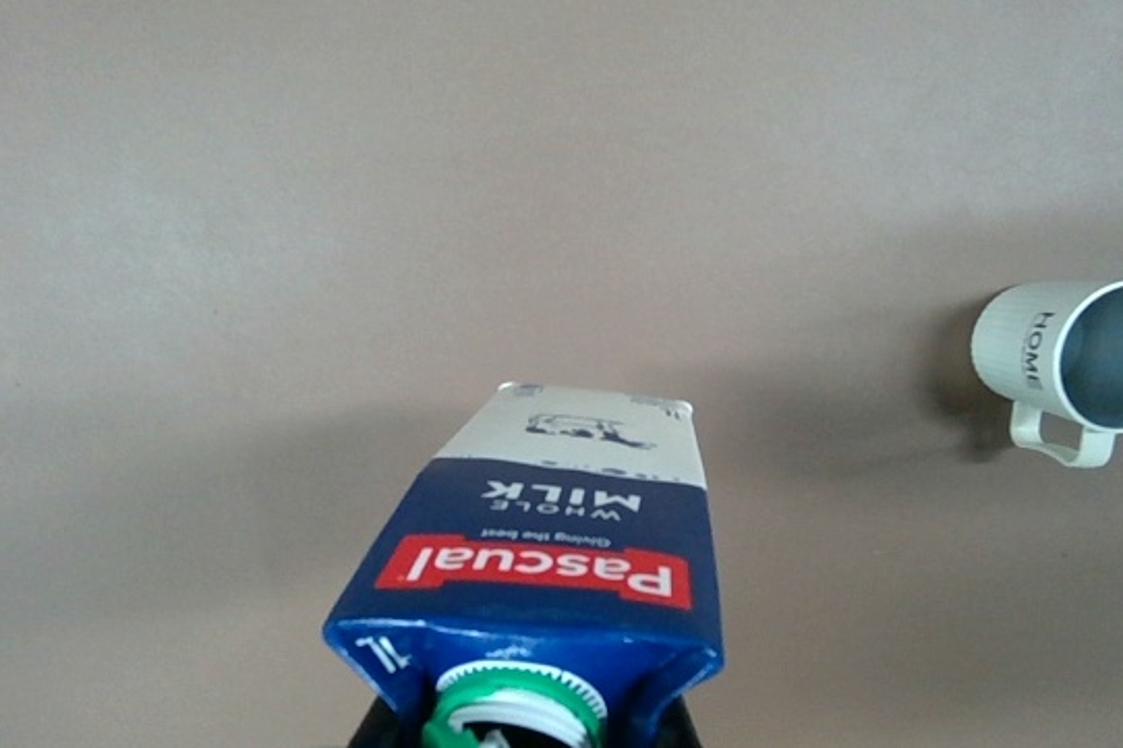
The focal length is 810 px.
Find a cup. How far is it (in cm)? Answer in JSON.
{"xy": [1090, 355], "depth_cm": 51.3}
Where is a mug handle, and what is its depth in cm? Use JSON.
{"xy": [1097, 442], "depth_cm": 45.2}
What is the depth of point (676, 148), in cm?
49.1
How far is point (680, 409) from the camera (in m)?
0.241
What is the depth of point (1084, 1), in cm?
47.9
